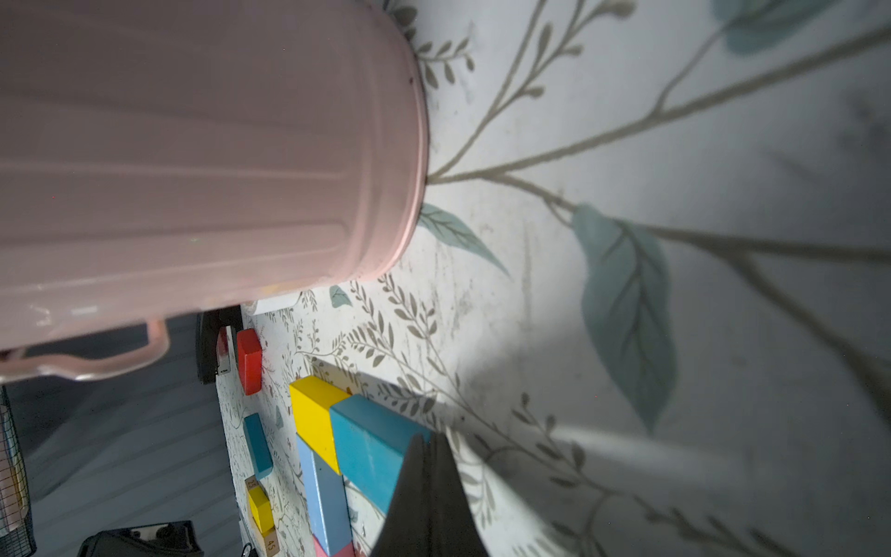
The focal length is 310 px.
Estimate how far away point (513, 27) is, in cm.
6.6
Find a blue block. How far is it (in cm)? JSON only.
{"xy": [372, 432], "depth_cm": 11.6}
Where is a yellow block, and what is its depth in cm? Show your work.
Location: (261, 509)
Edge pixels: (255, 486), (266, 531)
Size in the image = √((266 - 255)² + (531 - 486)²) = 46 px
True size ≈ 5.7 cm
Depth = focal length × true size / size in the image = 310 × 5.7 / 46 = 38.4 cm
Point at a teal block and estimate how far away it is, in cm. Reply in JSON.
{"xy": [261, 459], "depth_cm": 34.2}
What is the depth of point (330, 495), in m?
0.178
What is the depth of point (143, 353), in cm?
7.8
